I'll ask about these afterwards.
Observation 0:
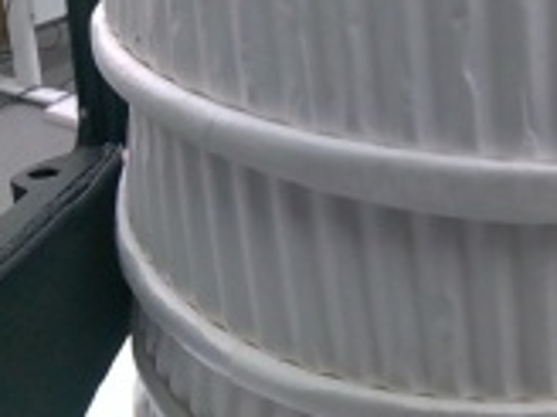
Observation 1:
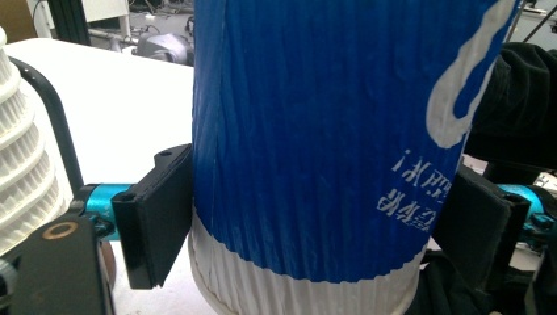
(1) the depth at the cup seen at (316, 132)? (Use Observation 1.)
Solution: 62 mm
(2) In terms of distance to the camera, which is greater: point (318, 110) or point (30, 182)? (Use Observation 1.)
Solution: point (30, 182)
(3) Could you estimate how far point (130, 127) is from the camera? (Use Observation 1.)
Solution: 324 mm
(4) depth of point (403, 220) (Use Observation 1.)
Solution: 69 mm
